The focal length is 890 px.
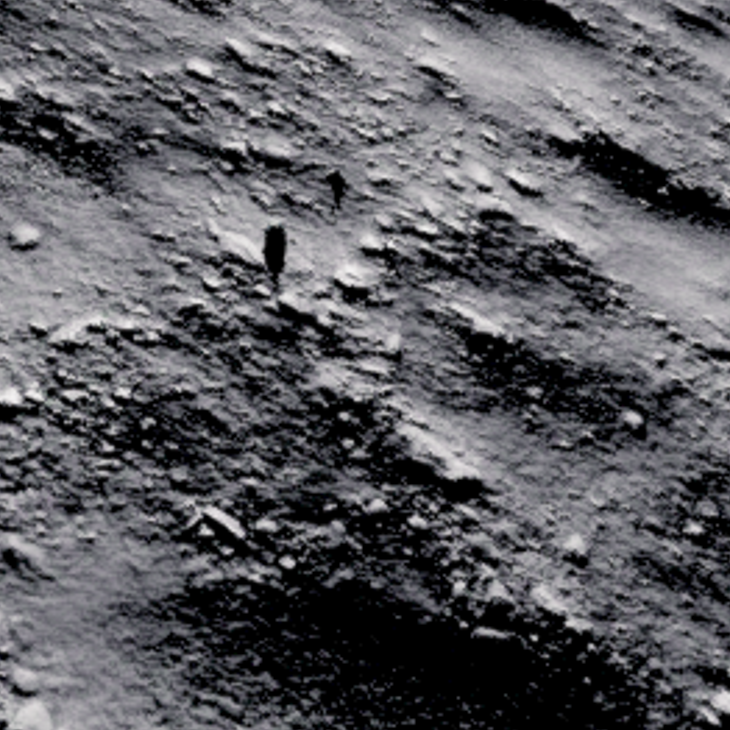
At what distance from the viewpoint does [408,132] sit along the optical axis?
239 centimetres

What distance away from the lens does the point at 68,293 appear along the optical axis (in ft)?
4.91

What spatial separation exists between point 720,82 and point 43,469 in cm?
356

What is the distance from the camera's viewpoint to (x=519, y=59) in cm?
307

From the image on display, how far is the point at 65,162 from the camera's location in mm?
1692

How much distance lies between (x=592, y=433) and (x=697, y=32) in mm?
3126

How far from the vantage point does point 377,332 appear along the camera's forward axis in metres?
1.81

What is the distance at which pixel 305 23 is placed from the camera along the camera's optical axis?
254cm

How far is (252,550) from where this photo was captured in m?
1.37

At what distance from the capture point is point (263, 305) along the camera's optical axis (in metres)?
1.71

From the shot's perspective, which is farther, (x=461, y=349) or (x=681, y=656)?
(x=461, y=349)

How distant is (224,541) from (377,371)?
1.68 feet

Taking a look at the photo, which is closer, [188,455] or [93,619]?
[93,619]

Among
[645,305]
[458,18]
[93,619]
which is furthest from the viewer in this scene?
[458,18]

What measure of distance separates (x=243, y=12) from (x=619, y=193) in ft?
4.10

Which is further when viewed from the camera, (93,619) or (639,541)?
(639,541)

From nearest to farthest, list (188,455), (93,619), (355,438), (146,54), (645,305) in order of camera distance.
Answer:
(93,619), (188,455), (355,438), (146,54), (645,305)

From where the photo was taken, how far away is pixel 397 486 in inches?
62.5

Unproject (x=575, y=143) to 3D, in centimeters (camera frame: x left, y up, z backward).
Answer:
(-66, 72, -282)

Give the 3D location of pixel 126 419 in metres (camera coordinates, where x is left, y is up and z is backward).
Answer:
(0.38, -0.08, -1.40)

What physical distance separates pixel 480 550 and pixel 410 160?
1.11m

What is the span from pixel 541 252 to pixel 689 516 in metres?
0.73

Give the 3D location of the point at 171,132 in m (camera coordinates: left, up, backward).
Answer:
(0.44, 0.53, -1.91)
